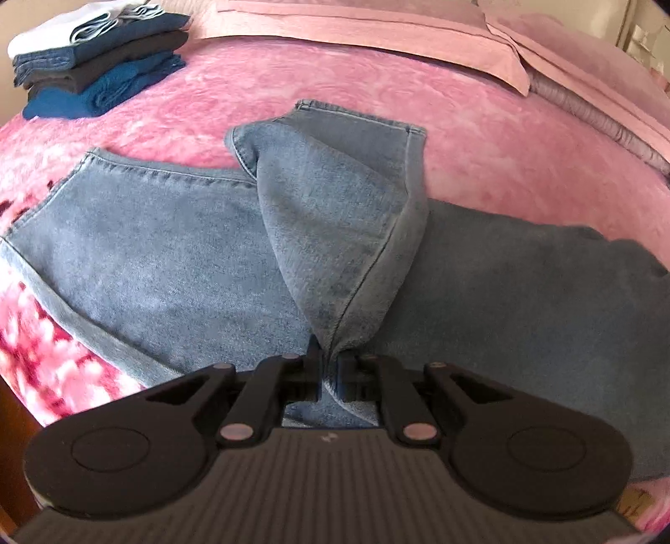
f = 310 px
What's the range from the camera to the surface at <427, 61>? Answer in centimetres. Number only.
51.8
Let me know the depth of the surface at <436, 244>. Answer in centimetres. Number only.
20.5
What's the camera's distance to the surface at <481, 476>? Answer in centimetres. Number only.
4.2
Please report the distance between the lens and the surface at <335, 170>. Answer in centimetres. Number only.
20.8
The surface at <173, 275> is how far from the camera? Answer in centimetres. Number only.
18.0
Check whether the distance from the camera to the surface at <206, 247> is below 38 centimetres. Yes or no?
Yes.
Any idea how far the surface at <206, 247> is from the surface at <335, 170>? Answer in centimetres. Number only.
10.1
